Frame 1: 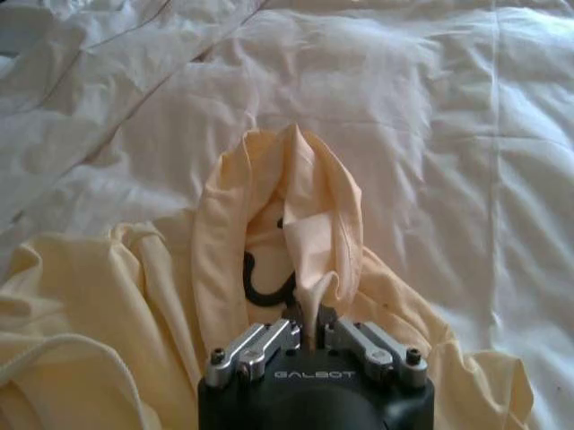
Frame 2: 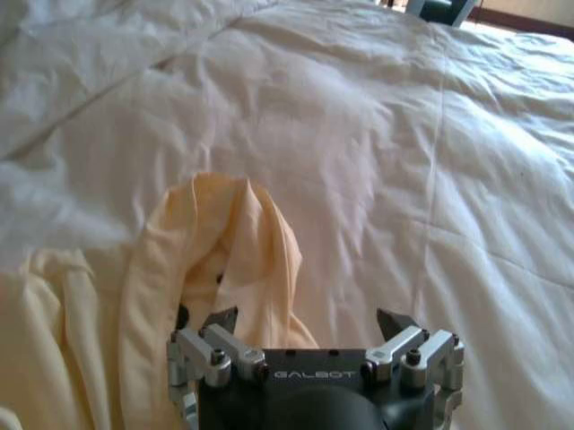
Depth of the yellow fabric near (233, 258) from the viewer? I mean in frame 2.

Around 36 cm.

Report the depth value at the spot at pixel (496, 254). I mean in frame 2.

40 cm from the camera.

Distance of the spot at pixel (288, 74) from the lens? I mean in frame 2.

I'd say 68 cm.

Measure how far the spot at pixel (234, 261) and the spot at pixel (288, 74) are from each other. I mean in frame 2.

About 44 cm, straight-line.

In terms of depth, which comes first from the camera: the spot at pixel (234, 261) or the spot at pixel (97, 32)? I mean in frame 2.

The spot at pixel (234, 261) is closer.

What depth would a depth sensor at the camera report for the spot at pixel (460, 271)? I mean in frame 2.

Looks like 37 cm.

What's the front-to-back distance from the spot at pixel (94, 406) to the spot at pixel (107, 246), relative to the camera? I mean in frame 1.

Roughly 8 cm.

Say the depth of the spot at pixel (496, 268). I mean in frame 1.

About 28 cm from the camera.

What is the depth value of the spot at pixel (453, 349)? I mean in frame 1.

Looks like 22 cm.

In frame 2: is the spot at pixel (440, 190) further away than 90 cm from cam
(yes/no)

No.

